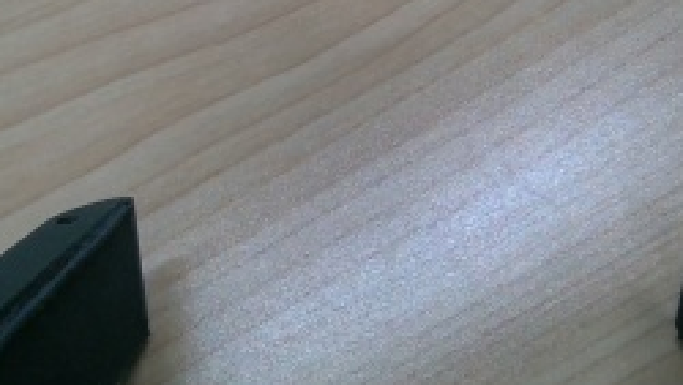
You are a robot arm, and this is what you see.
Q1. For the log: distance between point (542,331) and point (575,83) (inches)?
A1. 2 in

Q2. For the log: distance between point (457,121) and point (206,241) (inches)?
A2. 2 in

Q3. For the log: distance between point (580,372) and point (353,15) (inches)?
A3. 3 in

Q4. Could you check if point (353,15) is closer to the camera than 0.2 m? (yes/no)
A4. Yes

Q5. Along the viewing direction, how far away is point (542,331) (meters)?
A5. 0.10 m

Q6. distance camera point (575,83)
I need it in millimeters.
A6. 120 mm

